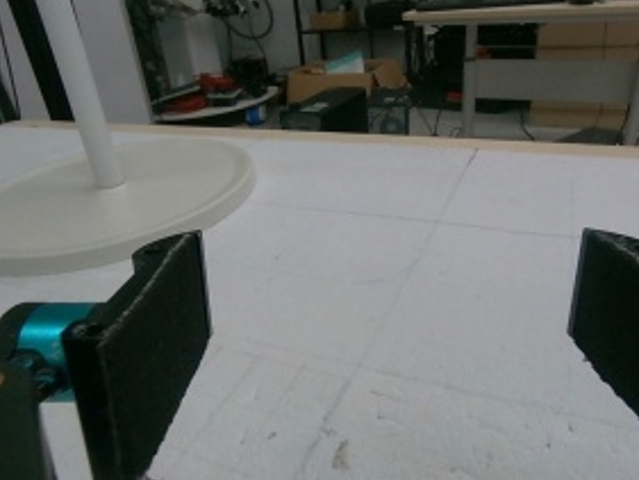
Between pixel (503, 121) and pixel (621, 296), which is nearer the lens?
The nearer one is pixel (621, 296).
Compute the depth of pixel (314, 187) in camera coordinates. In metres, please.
Estimated at 0.35 metres.
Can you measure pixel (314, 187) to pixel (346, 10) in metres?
It's about 3.11 metres.
